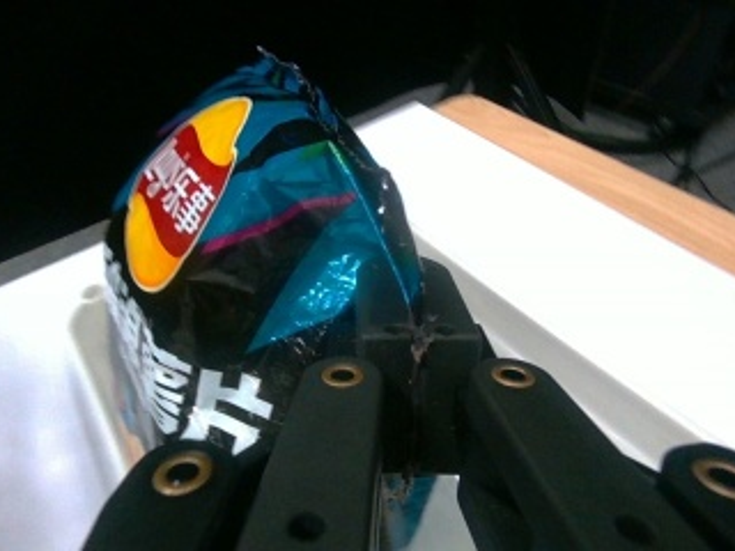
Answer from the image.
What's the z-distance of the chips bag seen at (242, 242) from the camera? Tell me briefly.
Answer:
Roughly 4.4 inches from the viewpoint.
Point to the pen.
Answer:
I don't see the pen anywhere in the frame.
